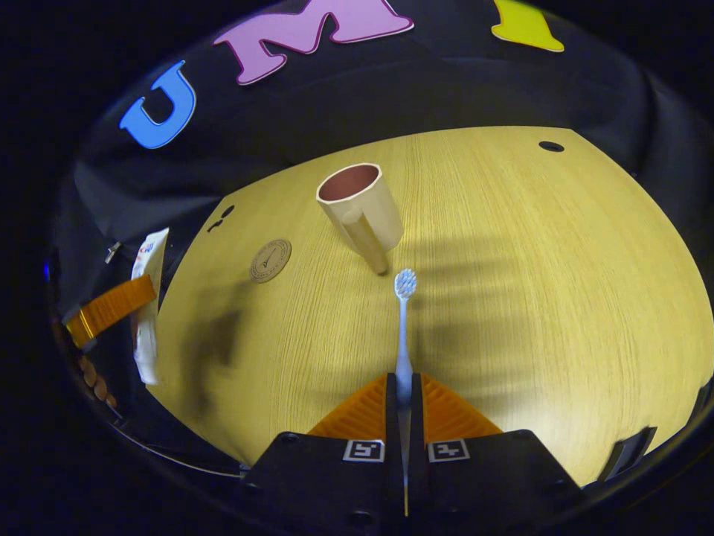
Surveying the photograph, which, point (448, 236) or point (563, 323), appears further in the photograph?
point (448, 236)

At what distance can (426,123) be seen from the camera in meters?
0.446

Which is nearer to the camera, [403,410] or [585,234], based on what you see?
[403,410]

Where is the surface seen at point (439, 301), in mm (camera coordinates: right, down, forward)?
(84, 39, 230)

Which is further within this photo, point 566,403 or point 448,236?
point 448,236

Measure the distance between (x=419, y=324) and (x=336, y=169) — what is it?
44.3 centimetres

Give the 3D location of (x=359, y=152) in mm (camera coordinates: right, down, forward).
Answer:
(-5, -318, 524)

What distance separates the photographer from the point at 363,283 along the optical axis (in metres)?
0.284

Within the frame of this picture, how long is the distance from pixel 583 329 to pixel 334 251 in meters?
0.327

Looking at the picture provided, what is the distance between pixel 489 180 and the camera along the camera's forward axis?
0.305 metres

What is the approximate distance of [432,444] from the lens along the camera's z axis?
6.0cm

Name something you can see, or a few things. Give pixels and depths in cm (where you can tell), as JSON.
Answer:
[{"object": "cup", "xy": [359, 205], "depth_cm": 23.9}, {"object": "toothbrush", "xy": [403, 327]}, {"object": "tabletop", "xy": [556, 246], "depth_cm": 20.2}]

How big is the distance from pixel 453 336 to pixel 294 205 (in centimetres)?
41.6

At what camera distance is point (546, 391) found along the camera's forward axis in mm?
131

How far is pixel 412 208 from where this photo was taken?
33.0cm

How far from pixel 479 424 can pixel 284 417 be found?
0.235 m

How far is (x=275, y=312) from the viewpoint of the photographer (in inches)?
12.47

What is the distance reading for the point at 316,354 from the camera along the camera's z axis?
0.252 metres
